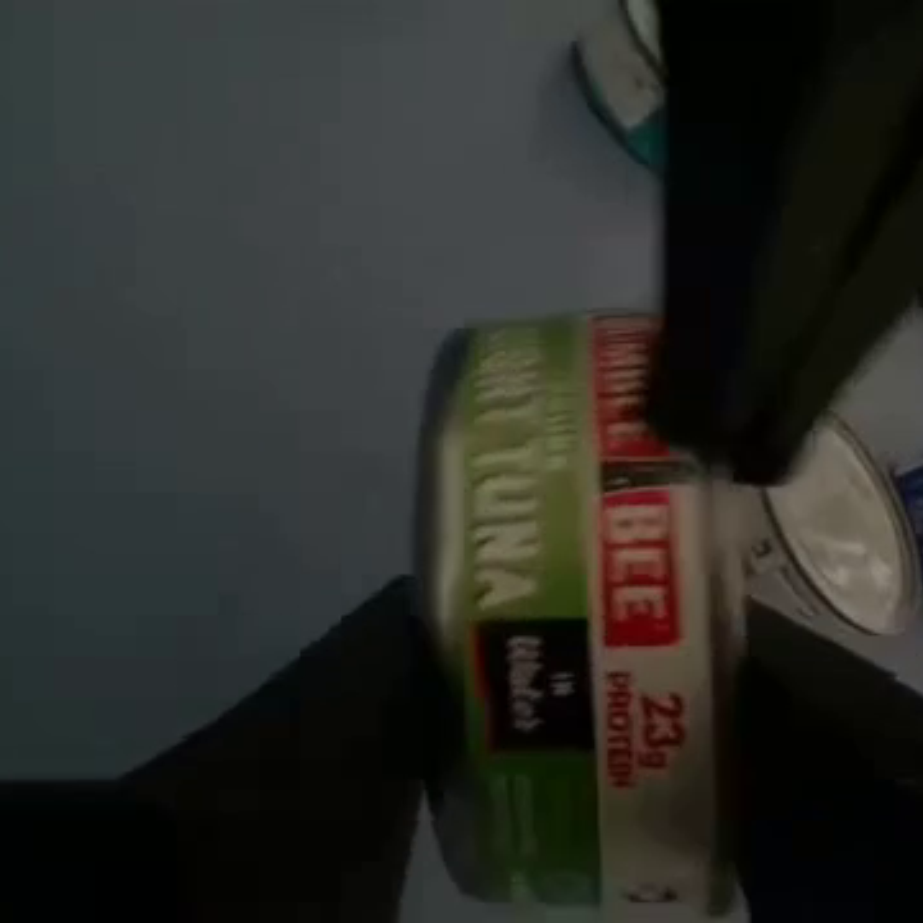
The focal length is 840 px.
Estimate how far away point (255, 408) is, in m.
0.19
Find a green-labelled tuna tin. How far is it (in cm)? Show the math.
Position in the image: (575, 593)
Endpoints: (435, 627), (721, 611)
Size in pixels = sqrt((721 - 435)^2 + (627 - 611)^2) = 286 px
Physical size: about 2.9 cm
Depth = focal length * physical size / size in pixels = 840 * 2.9 / 286 = 8.5 cm
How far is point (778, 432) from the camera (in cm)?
8.1
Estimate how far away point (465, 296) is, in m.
0.25
